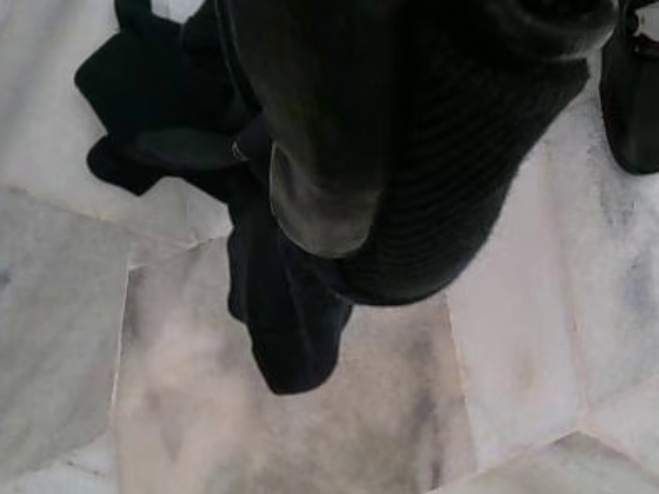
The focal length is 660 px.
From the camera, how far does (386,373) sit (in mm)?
625

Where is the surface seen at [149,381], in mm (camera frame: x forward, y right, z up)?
(622, -168, -125)

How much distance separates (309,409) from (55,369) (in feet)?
0.773

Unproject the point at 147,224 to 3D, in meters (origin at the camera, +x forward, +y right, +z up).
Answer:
(0.611, -0.164, 0.020)

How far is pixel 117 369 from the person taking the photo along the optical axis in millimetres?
620

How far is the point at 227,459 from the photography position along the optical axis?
2.061 ft

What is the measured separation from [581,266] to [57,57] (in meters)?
0.509

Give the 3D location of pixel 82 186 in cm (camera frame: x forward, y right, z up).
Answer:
(60.6, -21.9, 5.4)

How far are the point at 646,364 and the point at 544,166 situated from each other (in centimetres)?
22.2

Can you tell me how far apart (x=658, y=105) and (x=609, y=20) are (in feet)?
1.824

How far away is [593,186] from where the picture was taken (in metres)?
0.617

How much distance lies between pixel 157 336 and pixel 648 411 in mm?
482

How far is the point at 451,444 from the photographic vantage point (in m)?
0.630

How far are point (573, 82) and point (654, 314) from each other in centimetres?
61.1

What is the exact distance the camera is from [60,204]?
1.992 ft

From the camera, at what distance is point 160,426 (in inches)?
24.59

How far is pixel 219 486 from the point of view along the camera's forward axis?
629 millimetres

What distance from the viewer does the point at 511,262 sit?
0.620 m
